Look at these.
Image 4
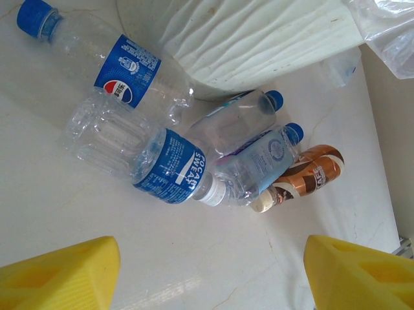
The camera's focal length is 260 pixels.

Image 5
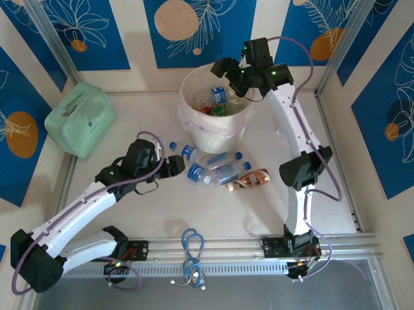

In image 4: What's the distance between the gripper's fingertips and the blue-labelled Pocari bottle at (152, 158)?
roughly 13.4 cm
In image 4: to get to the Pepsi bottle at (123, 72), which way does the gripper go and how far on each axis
left 7.5 cm; up 4.2 cm; forward 15.8 cm
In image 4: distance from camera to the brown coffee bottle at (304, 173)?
roughly 34.6 cm
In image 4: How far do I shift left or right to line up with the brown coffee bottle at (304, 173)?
right 12.9 cm
